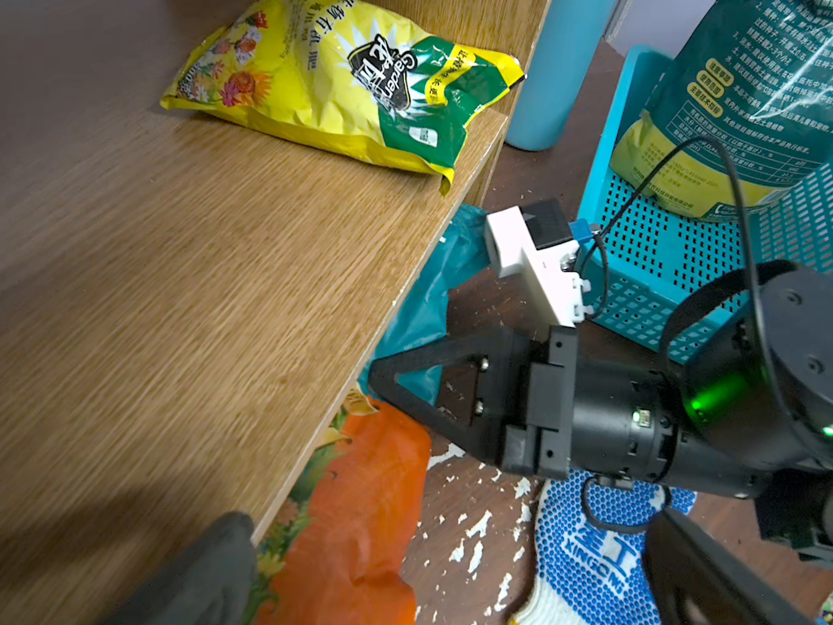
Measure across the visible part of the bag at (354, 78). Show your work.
Actual size ≈ 13.6 cm
Endpoints: (211, 35), (475, 115)
Size in the image = √((475 - 211)² + (115 - 35)²) = 276 px
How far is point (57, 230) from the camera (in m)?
0.15
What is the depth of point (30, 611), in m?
0.10
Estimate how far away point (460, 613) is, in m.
0.26
